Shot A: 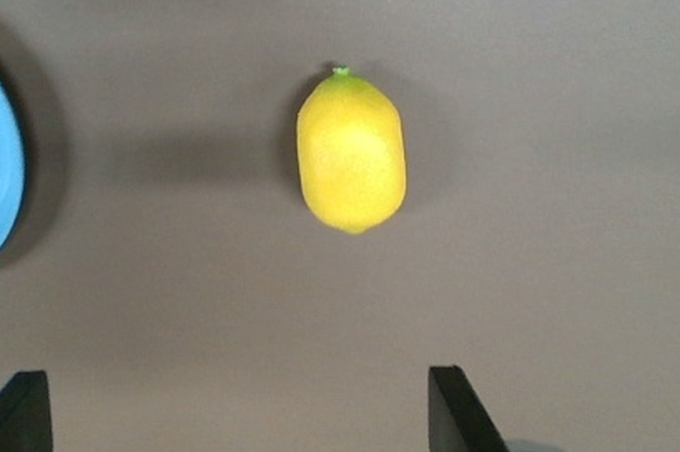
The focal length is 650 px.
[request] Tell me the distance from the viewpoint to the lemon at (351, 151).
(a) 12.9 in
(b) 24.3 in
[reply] a
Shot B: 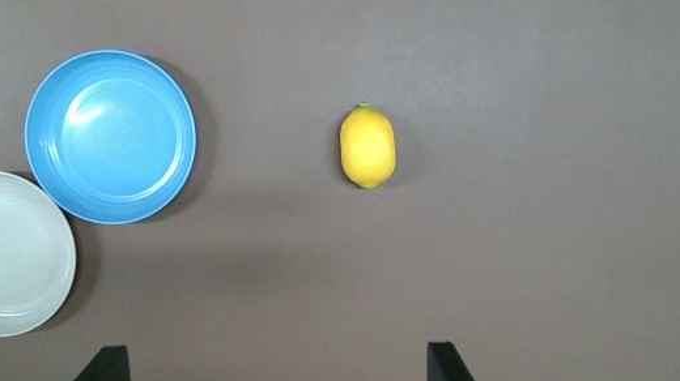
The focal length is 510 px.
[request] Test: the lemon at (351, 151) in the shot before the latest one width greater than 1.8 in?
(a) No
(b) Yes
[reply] b
